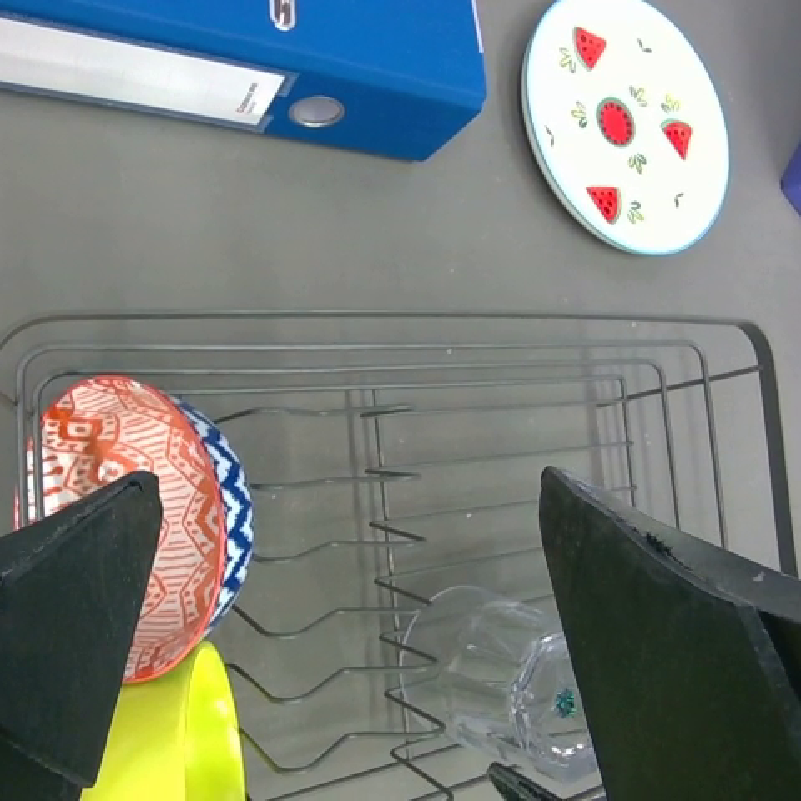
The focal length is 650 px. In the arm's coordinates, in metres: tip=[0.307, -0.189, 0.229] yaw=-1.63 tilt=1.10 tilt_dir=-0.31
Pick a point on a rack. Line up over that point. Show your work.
Rack: pixel (394, 434)
Going straight down, the gripper lands at: (235, 494)
Error right in the image ≈ 0.130 m
Error up in the image ≈ 0.040 m
Image right, in the arm's axes = (cos(yaw), sin(yaw)) = (cos(-1.63), sin(-1.63)) = (-0.059, -0.998)
Image up, in the arm's axes = (-sin(yaw), cos(yaw)) = (0.998, -0.059)
Move = error right × image right + error up × image up = 0.130 × (-0.059, -0.998) + 0.040 × (0.998, -0.059) = (0.032, -0.132) m
New position = tip + move = (0.307, -0.189) + (0.032, -0.132) = (0.339, -0.321) m
Length of the move = √(0.032² + (-0.132)²) = 0.136 m
Lined up to begin with (within 0.02 m)? 0.136 ≥ 0.02, so no
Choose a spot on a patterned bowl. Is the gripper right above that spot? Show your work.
Patterned bowl: pixel (112, 426)
Going straight down, the gripper lands at: (235, 494)
Error right in the image ≈ -0.037 m
Error up in the image ≈ 0.031 m
Image right, in the arm's axes = (cos(yaw), sin(yaw)) = (cos(-1.63), sin(-1.63)) = (-0.059, -0.998)
Image up, in the arm's axes = (-sin(yaw), cos(yaw)) = (0.998, -0.059)
Move = error right × image right + error up × image up = -0.037 × (-0.059, -0.998) + 0.031 × (0.998, -0.059) = (0.033, 0.035) m
New position = tip + move = (0.307, -0.189) + (0.033, 0.035) = (0.340, -0.154) m
Length of the move = √(0.033² + 0.035²) = 0.048 m
Lined up (within 0.02 m)? 0.048 ≥ 0.02, so no
